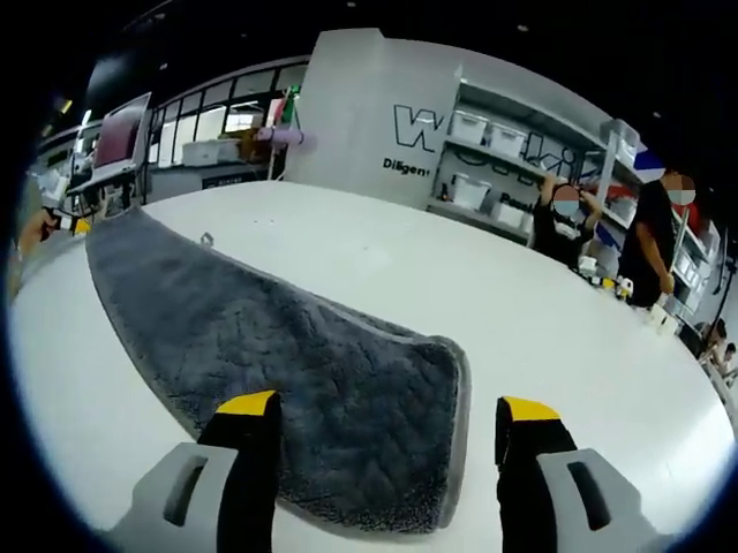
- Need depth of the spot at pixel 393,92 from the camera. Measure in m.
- Approx. 1.981 metres
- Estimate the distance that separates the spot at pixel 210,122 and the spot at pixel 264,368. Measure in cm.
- Approx. 524.5 centimetres
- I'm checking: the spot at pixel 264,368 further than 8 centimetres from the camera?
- Yes
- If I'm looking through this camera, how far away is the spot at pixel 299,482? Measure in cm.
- Approx. 8.4 centimetres
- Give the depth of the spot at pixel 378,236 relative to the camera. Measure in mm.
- Approx. 475 millimetres
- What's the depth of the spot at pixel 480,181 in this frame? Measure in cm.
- Approx. 182.9 centimetres
